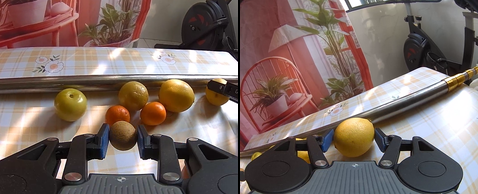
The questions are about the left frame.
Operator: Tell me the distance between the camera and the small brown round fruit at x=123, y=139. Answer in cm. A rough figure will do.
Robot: Looks like 14 centimeters.
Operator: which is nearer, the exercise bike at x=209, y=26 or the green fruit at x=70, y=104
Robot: That would be the green fruit.
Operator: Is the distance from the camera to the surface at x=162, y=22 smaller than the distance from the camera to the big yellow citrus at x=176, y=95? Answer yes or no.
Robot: no
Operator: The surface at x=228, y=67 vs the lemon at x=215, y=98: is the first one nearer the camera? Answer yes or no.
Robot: no
